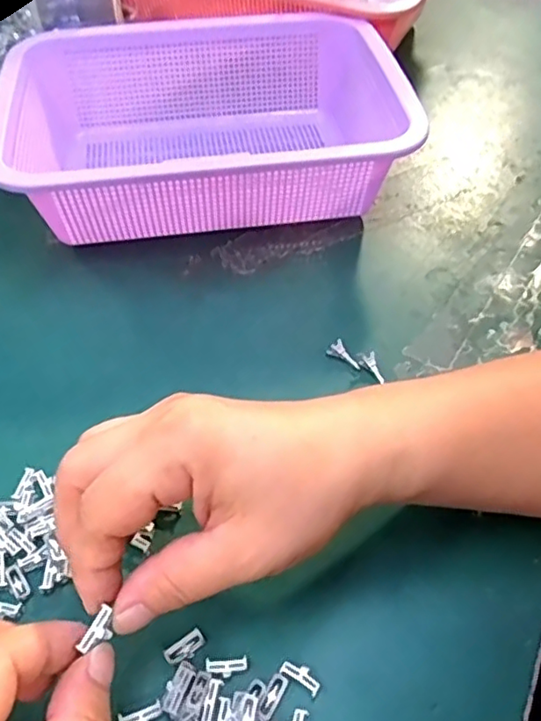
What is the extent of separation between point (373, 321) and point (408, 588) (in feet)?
0.508

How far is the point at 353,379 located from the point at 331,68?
0.270 metres

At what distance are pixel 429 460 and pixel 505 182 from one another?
303 millimetres

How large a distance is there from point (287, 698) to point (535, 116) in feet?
1.570

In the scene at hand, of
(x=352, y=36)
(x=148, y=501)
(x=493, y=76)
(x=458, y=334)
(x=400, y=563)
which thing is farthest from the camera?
(x=493, y=76)

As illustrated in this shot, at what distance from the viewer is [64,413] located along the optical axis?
1.055ft

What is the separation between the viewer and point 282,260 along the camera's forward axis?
39.4 centimetres

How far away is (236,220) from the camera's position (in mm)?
404

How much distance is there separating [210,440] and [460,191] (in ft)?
1.059

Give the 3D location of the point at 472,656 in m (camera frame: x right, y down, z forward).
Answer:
(0.084, 0.122, 0.250)

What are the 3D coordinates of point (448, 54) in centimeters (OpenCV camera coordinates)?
(16.7, -28.8, 56.3)

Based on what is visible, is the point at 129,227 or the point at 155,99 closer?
the point at 129,227

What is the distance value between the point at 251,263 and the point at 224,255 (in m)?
0.020

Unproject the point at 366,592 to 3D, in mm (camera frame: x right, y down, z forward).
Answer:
(42, 102, 267)

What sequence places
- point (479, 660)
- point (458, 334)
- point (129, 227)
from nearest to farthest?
point (479, 660) → point (458, 334) → point (129, 227)

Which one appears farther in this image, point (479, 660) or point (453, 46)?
point (453, 46)

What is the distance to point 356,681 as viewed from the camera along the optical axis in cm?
24.4

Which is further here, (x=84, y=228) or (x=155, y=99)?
(x=155, y=99)

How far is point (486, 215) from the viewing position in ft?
1.381

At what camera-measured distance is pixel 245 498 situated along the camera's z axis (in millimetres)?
196

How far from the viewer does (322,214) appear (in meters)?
0.407

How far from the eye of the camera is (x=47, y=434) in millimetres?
312

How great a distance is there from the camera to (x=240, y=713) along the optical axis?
22.4 cm
